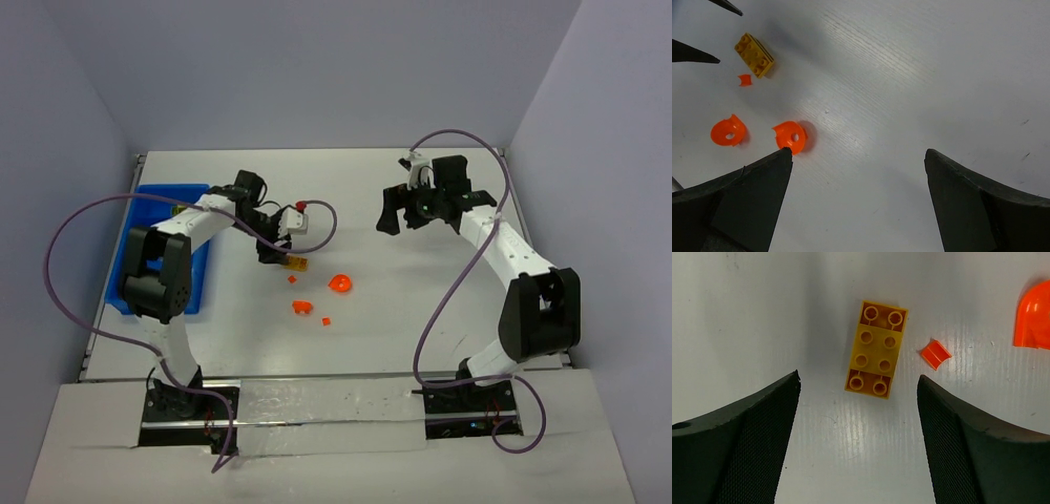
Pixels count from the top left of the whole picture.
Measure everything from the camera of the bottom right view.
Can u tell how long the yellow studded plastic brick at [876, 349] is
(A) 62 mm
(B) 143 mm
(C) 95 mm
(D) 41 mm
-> A
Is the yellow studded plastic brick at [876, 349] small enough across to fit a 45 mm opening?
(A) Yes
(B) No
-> A
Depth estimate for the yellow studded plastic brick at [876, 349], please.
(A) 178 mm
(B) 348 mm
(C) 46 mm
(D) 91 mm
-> A
